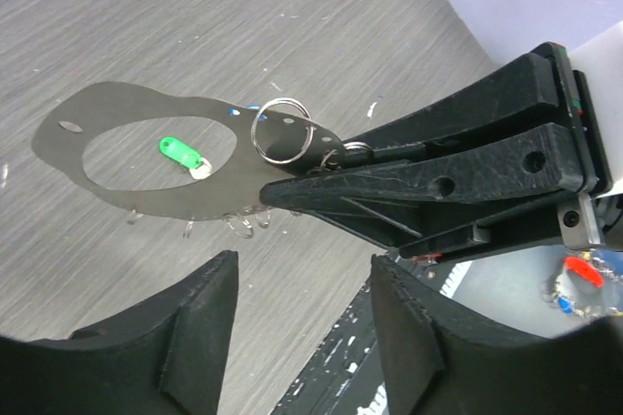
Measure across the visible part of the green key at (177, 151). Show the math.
Physical span ≈ 5.2 cm
Edges: (160, 141), (201, 165)
Span in the image = sqrt((201 - 160)^2 + (165 - 141)^2) = 48 px
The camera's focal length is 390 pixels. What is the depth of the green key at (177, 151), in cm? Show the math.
Depth = focal length * physical span / span in the image = 390 * 5.2 / 48 = 42.2 cm
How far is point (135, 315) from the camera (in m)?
0.09
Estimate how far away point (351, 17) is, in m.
0.58
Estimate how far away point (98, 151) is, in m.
0.41
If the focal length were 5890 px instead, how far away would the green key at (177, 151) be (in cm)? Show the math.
Depth = focal length * physical span / span in the image = 5890 * 5.2 / 48 = 638.1 cm
